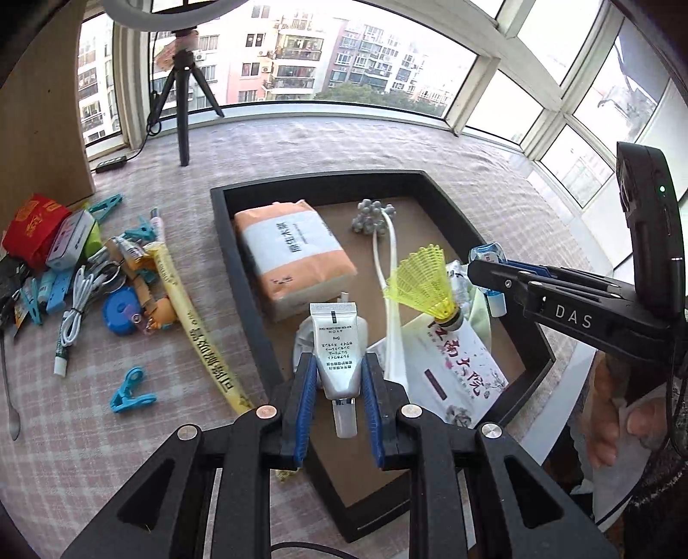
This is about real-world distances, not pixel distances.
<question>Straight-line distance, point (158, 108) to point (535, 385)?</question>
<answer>Best guess: 65.3 centimeters.</answer>
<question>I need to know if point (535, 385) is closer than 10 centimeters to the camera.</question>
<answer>Nope.</answer>
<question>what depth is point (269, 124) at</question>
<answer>43.7 centimeters from the camera.</answer>
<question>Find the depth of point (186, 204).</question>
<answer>I'd estimate 28.8 centimeters.</answer>
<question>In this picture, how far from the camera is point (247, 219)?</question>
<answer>Depth: 23.6 centimeters.</answer>
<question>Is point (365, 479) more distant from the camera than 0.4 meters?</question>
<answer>Nope.</answer>
